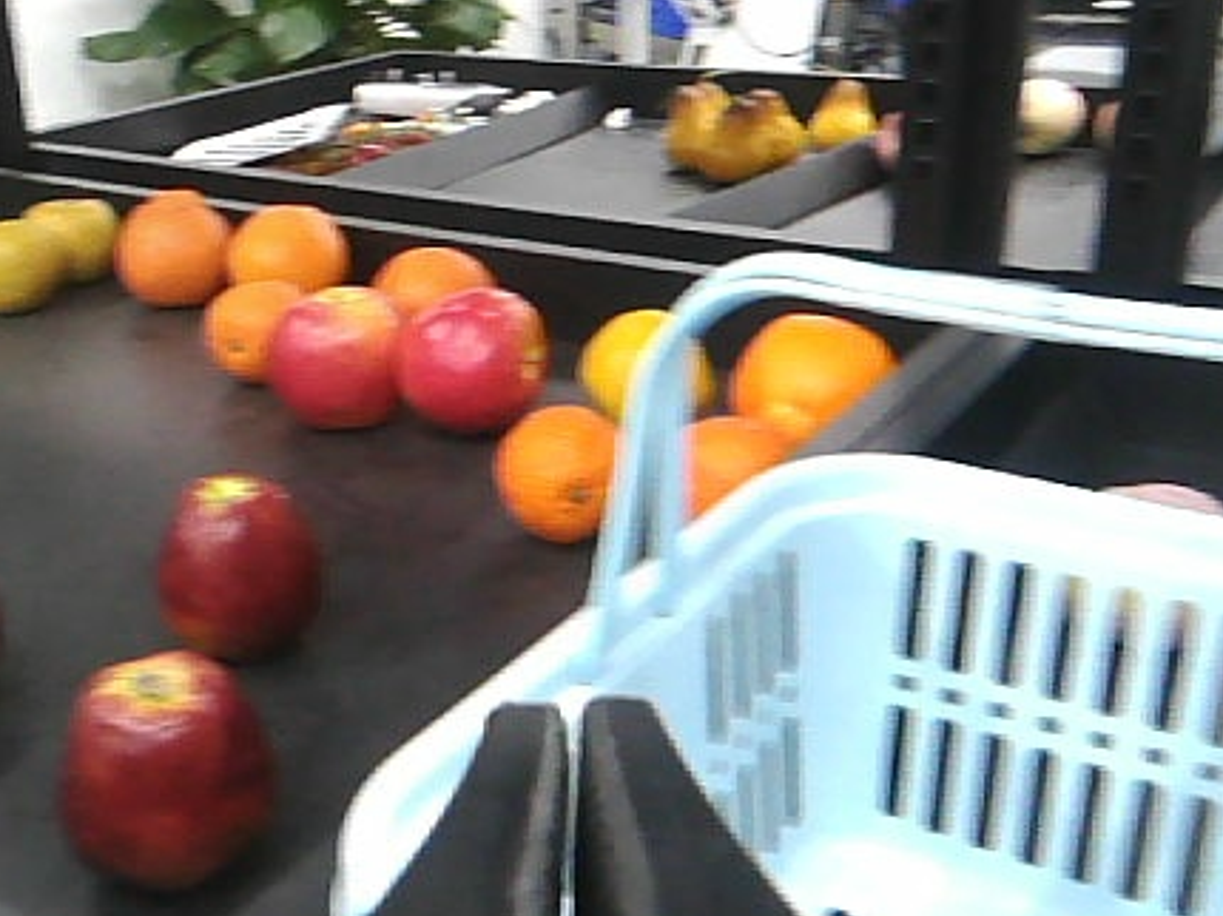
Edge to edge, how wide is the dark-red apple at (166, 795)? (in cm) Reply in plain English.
The dark-red apple at (166, 795) measures 7.3 cm across.
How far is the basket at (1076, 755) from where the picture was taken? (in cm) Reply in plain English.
The range from the camera to the basket at (1076, 755) is 47.0 cm.
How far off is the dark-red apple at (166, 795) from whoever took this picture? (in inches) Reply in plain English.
The dark-red apple at (166, 795) has a depth from the camera of 19.2 in.
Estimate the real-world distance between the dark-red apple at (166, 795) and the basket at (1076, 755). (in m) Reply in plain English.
The basket at (1076, 755) lies at a distance from the dark-red apple at (166, 795) of about 0.308 m.
